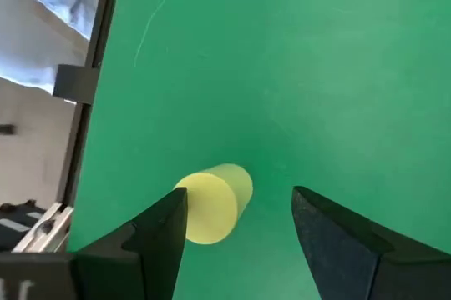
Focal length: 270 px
the yellow cylinder gripper-relative location	left 0.008 m, then up 0.008 m, then back 0.006 m
